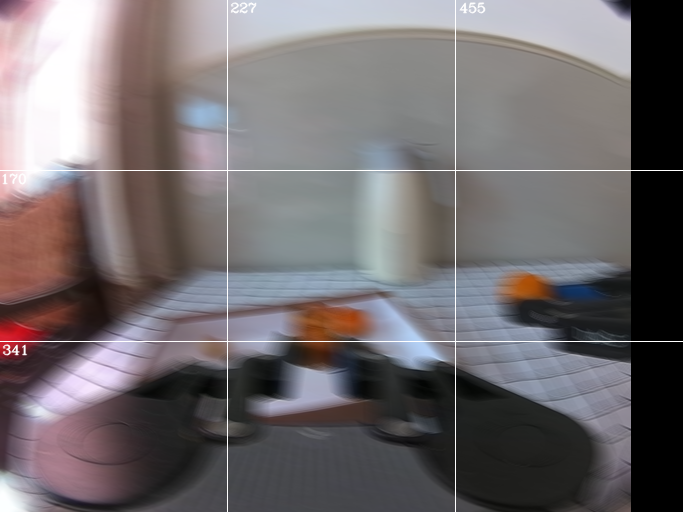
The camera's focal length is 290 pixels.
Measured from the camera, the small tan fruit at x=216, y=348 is 36.0cm away.
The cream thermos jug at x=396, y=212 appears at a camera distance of 51.5cm.
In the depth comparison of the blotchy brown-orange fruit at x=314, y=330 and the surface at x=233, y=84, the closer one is the blotchy brown-orange fruit at x=314, y=330.
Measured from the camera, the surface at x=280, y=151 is 63.7cm away.
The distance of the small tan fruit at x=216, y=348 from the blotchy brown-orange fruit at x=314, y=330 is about 26.1cm.
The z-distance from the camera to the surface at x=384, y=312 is 43.3cm.
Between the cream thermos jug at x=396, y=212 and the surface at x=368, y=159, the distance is 11.8cm.
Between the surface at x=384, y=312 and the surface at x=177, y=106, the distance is 72.7cm.
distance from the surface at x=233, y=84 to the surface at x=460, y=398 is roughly 76.8cm
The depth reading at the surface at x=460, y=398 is 6.9cm.
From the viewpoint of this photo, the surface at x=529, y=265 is 56.6cm away.
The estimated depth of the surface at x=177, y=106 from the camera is 64.4cm.
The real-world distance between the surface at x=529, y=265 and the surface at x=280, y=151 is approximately 64.8cm.
